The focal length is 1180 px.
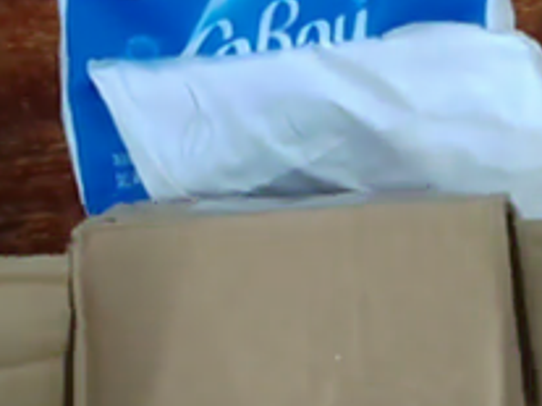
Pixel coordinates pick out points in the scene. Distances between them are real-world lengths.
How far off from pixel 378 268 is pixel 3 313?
0.088m

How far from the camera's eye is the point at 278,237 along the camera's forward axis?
28.4cm

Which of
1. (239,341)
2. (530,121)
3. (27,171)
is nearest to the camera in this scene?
(239,341)

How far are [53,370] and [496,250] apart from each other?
110 millimetres

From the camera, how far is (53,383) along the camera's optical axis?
284 mm

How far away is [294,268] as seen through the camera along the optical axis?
0.283m

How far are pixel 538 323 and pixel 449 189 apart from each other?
0.095m

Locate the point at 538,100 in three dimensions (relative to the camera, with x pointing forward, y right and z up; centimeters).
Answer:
(36.3, 8.2, 3.1)

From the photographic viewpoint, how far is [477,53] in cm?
36.1

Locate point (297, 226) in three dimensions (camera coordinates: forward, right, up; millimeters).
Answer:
(285, 6, -6)

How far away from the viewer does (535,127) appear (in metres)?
0.367

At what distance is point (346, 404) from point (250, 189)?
11.0 centimetres

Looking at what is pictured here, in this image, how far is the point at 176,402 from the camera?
281 mm

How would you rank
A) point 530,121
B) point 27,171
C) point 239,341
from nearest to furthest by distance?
point 239,341, point 530,121, point 27,171

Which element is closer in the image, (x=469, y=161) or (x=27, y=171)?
(x=469, y=161)

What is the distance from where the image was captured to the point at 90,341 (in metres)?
0.282

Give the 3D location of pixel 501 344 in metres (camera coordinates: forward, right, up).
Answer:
(0.284, 0.055, -0.034)

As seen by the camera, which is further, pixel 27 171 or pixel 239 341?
pixel 27 171

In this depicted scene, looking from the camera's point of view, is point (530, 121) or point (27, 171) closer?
point (530, 121)

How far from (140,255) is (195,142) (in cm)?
9.4

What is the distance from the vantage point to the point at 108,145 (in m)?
0.374

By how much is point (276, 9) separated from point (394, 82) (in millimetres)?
43

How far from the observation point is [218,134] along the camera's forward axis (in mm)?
370
